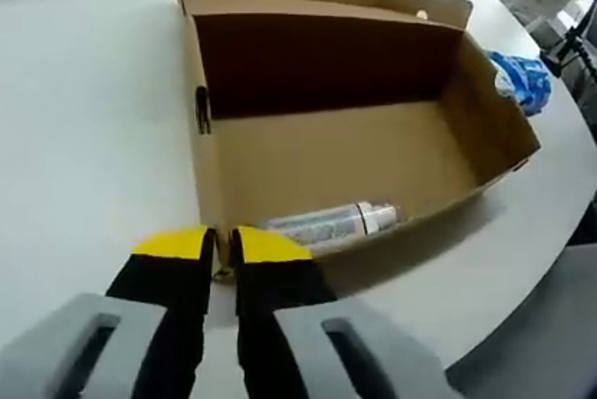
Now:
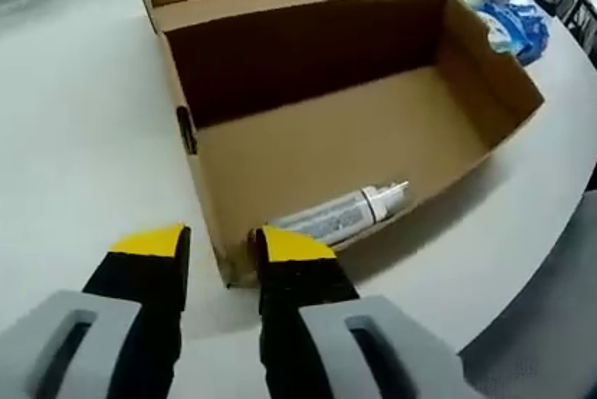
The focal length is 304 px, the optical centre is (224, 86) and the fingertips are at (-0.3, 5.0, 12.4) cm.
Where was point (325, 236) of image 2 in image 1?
[317, 243]
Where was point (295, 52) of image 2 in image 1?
[312, 62]
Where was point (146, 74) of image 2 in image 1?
[163, 61]
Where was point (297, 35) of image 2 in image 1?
[317, 45]
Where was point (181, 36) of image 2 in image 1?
[208, 25]
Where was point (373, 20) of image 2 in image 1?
[389, 45]
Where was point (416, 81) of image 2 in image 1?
[420, 113]
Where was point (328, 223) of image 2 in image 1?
[322, 231]
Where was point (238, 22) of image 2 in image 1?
[263, 21]
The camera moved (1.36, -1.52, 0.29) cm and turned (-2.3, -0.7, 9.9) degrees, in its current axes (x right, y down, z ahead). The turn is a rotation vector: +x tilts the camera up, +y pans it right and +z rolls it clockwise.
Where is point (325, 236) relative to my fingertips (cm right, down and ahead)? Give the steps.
Same point in image 1: (317, 243)
Lens distortion: too large to triangulate
Depth ~ 16.4 cm
Right of the camera ~ 6.3 cm
Down from the camera ~ 9.3 cm
From the fingertips = (right, down, depth) - fingertips = (6.3, 9.3, 16.4) - (-0.3, 5.0, 12.4) = (6.6, 4.3, 4.0) cm
Between the fingers? no
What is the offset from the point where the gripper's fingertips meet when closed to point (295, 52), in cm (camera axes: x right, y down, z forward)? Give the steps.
Same point in image 1: (312, 62)
Lens distortion: small
With the camera's turn undone = (312, 62) rotated by (2.3, 0.7, -9.9) degrees = (310, 34)
Parallax in y = 34 - 52 = -18 px
Pixels from centre = 34 - 86 = -52 px
Depth = (focal length * move down - pixels from centre * move ahead) / parallax = (304 * (-1.52) - (-52) * 0.29) / (-18) = (-462.08 - (-15.08)) / (-18) = -447 / (-18) = 24.8 cm
Right of the camera ~ 6.0 cm
Down from the camera ~ -2.8 cm
From the fingertips = (right, down, depth) - fingertips = (6.0, -2.8, 24.8) - (-0.3, 5.0, 12.4) = (6.3, -7.8, 12.4) cm
Between the fingers? no
